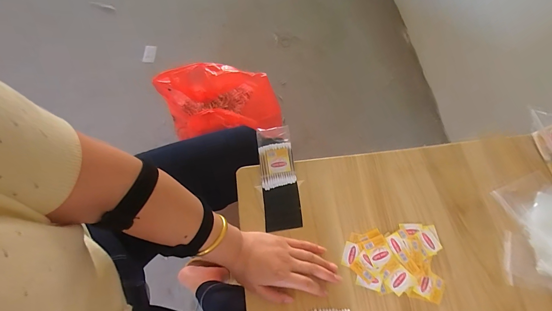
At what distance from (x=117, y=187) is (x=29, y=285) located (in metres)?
0.110

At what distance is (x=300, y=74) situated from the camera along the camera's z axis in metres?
1.266

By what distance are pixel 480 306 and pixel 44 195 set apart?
568 millimetres

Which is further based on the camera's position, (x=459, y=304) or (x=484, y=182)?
(x=484, y=182)

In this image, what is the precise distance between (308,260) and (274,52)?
934 millimetres

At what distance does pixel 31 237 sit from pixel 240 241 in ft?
0.899

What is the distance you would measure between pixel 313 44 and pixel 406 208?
90.1cm

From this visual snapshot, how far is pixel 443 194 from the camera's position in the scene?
1.662 ft

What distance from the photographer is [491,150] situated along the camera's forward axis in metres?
0.534

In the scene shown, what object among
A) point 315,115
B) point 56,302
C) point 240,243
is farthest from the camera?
point 315,115

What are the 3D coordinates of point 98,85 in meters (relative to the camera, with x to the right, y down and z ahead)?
(-0.694, -0.272, 1.131)

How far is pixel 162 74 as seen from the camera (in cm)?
87.9

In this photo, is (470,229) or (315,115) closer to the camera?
(470,229)

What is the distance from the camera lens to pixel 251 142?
0.597 metres

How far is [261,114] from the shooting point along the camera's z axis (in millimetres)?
956

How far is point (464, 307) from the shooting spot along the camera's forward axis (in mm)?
439

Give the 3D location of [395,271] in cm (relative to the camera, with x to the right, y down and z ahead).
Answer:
(18.8, 18.3, 45.5)

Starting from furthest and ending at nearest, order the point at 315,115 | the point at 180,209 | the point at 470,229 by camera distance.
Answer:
the point at 315,115 > the point at 470,229 > the point at 180,209

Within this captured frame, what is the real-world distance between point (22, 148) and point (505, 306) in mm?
618

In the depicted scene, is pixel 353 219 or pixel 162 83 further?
pixel 162 83

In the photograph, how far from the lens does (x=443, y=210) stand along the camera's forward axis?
1.628 ft

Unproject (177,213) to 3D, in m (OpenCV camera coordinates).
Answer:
(-0.112, 0.066, 0.329)

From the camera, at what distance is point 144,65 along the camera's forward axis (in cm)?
122.5
